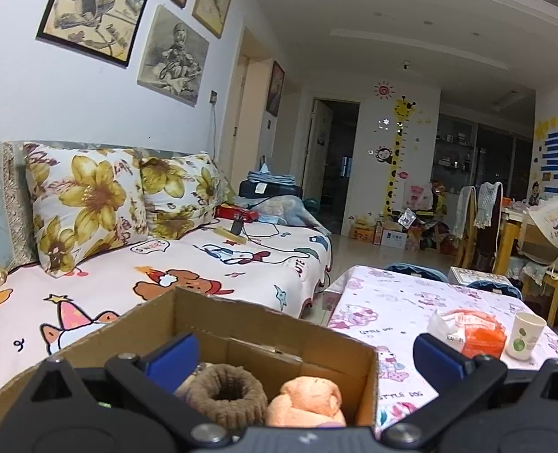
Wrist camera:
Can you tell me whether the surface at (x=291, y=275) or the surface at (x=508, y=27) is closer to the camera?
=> the surface at (x=291, y=275)
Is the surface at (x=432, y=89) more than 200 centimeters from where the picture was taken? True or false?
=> true
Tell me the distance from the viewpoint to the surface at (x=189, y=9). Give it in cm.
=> 142 centimeters
